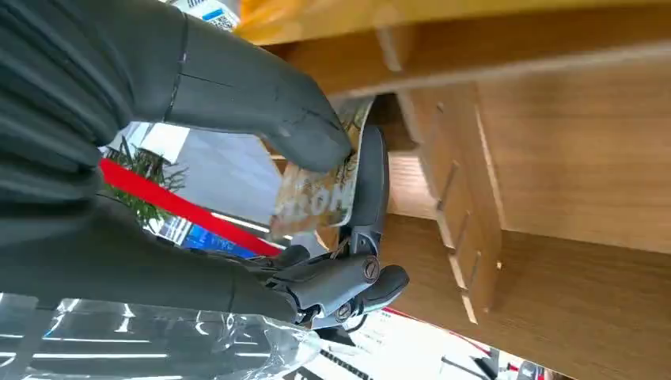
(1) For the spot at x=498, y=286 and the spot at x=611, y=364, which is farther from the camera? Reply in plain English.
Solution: Comparing the spot at x=611, y=364 and the spot at x=498, y=286, the more distant object is the spot at x=498, y=286.
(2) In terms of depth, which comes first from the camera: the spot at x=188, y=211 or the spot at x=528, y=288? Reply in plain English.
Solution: Of the spot at x=188, y=211 and the spot at x=528, y=288, the lower depth value goes to the spot at x=528, y=288.
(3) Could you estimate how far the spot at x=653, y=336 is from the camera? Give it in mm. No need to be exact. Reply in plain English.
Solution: The camera's distance to the spot at x=653, y=336 comes out to 166 mm.
